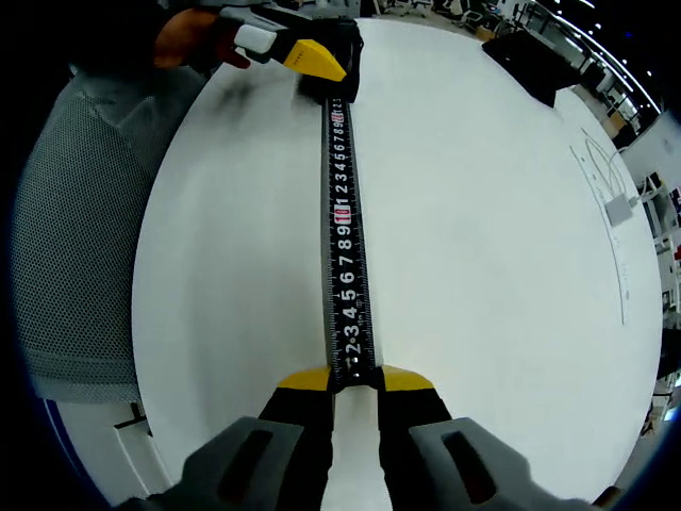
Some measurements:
Between the surface at (449, 347) and the surface at (460, 158), the object deeper in the scene is the surface at (460, 158).
Between the surface at (508, 175) and the surface at (189, 423), the object deeper in the scene is the surface at (508, 175).
Between the surface at (444, 81) and the surface at (482, 221), the object deeper in the scene is the surface at (444, 81).
In the real scene, the surface at (460, 158) and the surface at (444, 81) are separated by 15 cm, point to point.
